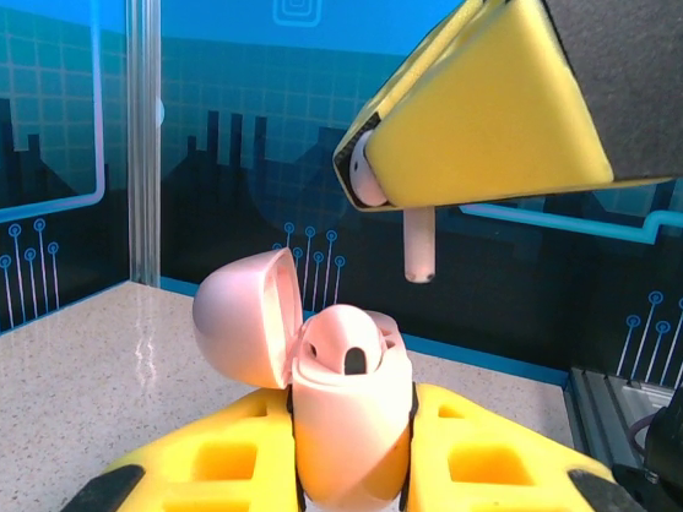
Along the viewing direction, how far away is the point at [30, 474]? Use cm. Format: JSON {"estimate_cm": 41.2}
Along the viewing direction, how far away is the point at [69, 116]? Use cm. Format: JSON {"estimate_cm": 68.4}
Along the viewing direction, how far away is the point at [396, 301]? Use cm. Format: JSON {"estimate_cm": 75.1}
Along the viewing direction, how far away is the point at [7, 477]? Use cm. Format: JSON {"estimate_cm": 40.7}
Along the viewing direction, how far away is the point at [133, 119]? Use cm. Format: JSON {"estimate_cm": 78.6}
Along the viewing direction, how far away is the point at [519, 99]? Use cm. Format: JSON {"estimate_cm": 7.7}
